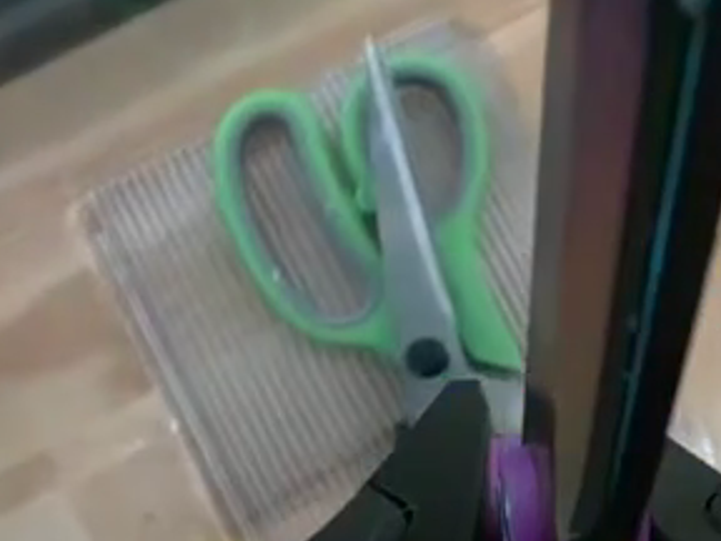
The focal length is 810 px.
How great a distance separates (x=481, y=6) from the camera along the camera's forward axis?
0.23 m

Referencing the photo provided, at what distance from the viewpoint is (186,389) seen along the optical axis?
8.91 inches

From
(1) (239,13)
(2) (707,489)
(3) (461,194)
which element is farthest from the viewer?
(1) (239,13)

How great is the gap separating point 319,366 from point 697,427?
10.6 centimetres

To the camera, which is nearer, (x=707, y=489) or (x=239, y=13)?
(x=707, y=489)

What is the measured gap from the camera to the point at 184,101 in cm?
23.6

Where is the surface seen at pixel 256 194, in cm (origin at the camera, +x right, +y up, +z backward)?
(-2.7, 2.1, -22.5)

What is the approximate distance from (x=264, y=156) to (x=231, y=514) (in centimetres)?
9.7

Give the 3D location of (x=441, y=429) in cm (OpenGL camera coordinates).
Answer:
(0.9, -1.7, -8.8)

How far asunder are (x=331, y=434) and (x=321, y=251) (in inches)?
1.94

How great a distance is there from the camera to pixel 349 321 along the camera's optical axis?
214 mm

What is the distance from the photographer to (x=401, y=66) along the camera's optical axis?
22.3 centimetres

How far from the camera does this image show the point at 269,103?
22.5 cm

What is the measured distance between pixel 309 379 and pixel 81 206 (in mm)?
80

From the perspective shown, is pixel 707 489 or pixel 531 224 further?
pixel 531 224

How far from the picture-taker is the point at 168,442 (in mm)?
226

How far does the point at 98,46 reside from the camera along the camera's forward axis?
0.24 metres

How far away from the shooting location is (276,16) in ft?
0.78

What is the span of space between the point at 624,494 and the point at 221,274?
181 millimetres

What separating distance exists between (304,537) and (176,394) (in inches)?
2.03

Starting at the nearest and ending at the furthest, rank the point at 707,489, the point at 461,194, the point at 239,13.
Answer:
the point at 707,489
the point at 461,194
the point at 239,13

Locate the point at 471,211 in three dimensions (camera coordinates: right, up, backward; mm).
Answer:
(30, 16, -216)
